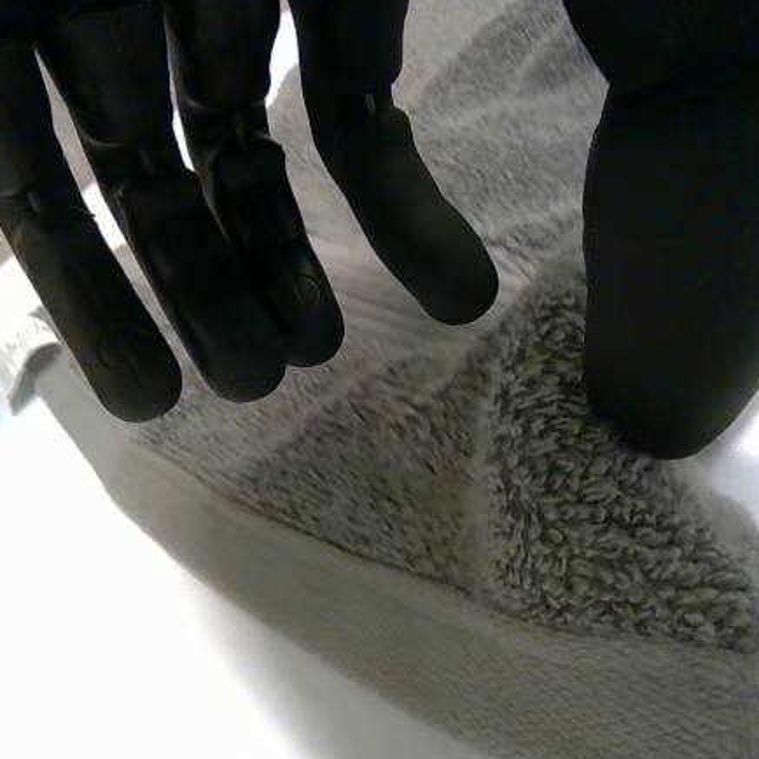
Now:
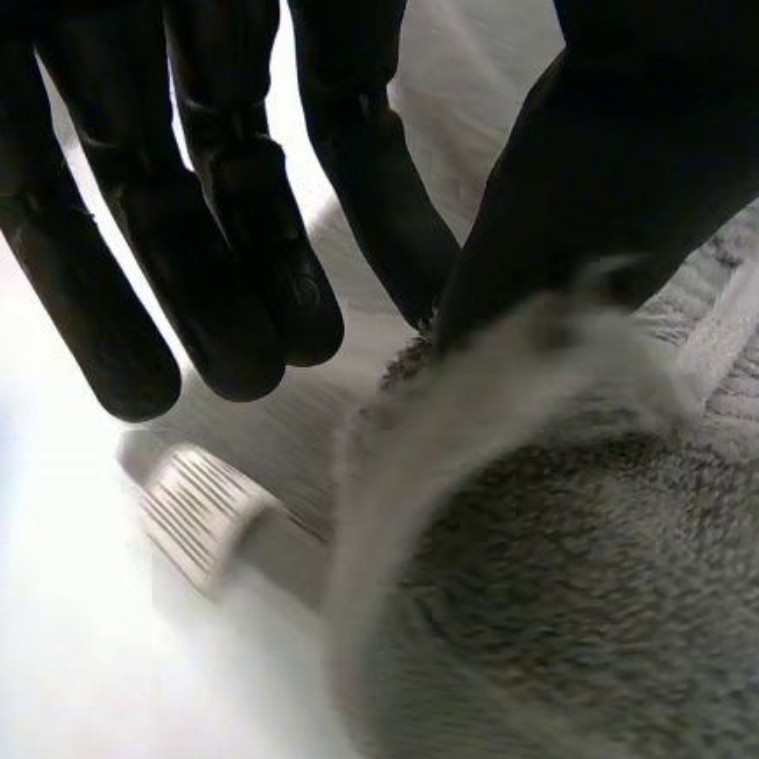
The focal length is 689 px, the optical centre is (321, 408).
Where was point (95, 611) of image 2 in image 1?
[26, 559]
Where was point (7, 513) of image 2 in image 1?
out of view
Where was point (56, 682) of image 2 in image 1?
out of view
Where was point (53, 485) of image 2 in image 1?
[26, 440]
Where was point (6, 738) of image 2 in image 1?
out of view
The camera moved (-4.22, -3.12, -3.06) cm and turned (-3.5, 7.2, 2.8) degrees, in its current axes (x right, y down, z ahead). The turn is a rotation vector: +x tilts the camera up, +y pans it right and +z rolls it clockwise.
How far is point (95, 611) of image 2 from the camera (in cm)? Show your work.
Match in image 1: (26, 559)
Lens distortion: small
Without the rotation = (26, 559) rotated by (3.5, -7.2, -2.8) degrees = (-71, 541)
Parallax in x = -71 - 95 = -166 px
Pixels from centre = -71 - 321 = -392 px
Depth = (focal length * move right - pixels from centre * move ahead) / parallax = (689 * (-4.22) - (-392) * (-3.06)) / (-166) = (-2907.58 - 1199.52) / (-166) = -4107.1 / (-166) = 24.7 cm
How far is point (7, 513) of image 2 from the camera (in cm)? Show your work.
Match in image 1: out of view, so can't triangulate
Depth by eye ~ 30.6 cm
